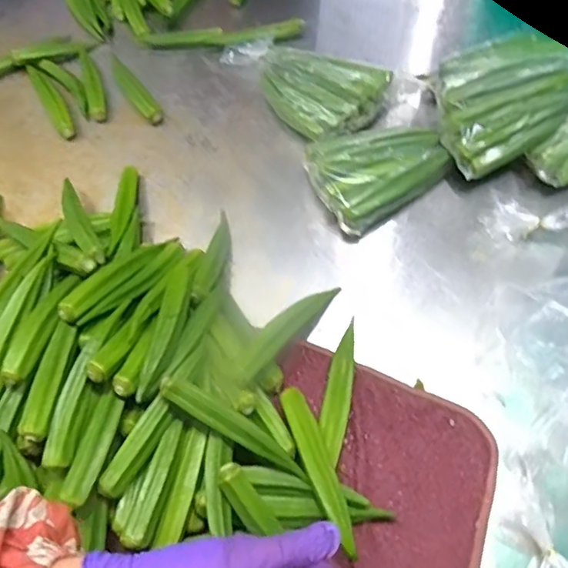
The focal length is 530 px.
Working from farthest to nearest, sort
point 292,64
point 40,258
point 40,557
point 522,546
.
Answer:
1. point 292,64
2. point 40,258
3. point 522,546
4. point 40,557

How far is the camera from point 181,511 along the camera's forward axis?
1.337 feet

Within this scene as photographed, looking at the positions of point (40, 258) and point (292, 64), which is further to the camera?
point (292, 64)

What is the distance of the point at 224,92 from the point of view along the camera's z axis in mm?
680

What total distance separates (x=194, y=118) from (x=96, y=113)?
0.123m

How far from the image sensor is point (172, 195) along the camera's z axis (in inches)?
24.27

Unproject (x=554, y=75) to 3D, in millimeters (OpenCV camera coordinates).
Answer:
(274, -211, 535)

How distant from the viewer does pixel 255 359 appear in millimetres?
455

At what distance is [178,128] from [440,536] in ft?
1.751

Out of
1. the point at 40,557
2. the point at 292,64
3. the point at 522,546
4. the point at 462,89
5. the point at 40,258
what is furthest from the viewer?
the point at 292,64

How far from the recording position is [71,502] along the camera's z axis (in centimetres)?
37.9

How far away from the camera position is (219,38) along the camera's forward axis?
70.8 cm

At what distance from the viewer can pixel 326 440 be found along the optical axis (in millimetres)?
441

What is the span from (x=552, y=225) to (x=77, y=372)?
0.464m

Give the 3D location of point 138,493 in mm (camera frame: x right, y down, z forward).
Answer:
(-111, 161, 404)

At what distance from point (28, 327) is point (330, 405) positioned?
27.0 cm

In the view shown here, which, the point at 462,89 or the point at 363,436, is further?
the point at 462,89

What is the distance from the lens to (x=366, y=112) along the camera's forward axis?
24.04 inches

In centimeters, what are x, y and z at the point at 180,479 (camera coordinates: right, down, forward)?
(-8.2, 15.4, 41.6)

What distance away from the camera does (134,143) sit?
0.658 meters

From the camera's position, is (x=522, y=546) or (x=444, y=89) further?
(x=444, y=89)

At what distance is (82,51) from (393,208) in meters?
0.497

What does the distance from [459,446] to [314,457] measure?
131 millimetres
